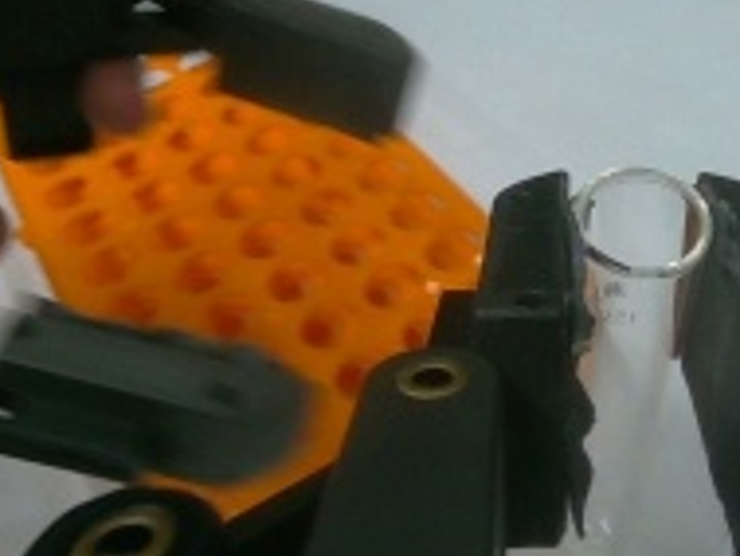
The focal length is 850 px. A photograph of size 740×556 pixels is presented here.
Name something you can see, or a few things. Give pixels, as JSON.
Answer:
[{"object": "uncapped glass tube", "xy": [632, 323]}]

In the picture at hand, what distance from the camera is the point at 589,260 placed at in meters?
0.09

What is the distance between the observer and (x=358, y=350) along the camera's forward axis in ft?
0.83

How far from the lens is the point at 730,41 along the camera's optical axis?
382 mm

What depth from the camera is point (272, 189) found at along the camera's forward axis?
306 millimetres

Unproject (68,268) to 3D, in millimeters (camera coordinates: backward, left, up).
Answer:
(-299, 94, 4)

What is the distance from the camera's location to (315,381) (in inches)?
9.83

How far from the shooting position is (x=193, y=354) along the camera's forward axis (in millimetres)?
122

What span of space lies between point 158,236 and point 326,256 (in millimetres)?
61

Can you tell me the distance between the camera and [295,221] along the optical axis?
0.29 metres

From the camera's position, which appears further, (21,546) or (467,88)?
(467,88)

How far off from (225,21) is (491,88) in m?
0.24

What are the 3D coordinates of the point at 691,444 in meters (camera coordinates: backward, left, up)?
(-0.260, -0.101, -0.053)

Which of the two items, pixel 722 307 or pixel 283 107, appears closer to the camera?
pixel 722 307

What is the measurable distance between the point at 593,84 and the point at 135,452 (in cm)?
32.2

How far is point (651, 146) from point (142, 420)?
287 millimetres

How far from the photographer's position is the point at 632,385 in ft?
0.30

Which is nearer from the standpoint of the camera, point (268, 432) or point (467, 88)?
point (268, 432)
